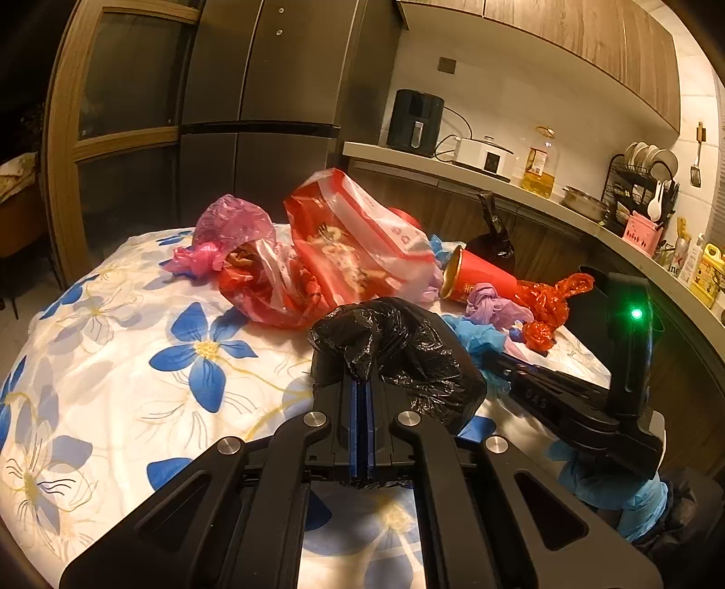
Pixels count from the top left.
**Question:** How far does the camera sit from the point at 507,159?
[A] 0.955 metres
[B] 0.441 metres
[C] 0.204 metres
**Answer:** A

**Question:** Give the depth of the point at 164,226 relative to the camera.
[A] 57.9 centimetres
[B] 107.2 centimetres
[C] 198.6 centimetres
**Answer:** B

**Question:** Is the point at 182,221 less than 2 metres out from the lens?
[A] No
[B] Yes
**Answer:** B

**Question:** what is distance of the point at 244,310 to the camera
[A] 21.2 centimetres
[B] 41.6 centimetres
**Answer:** A

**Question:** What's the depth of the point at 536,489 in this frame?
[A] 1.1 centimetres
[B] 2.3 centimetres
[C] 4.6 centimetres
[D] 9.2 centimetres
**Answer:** C

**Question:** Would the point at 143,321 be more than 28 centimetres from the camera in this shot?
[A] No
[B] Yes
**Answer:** A

